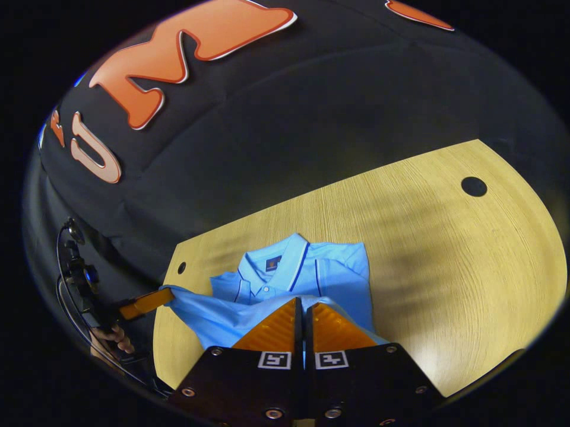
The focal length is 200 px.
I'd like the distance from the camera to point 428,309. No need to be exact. 0.16 m
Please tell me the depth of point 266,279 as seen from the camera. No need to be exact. 0.33 m
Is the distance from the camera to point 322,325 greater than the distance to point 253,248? no
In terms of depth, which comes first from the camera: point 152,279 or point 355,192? point 355,192
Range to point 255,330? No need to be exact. 0.09 m
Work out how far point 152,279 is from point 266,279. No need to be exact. 0.67 m
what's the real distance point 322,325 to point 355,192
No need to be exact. 0.32 m
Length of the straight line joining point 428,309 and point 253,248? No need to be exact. 0.37 m
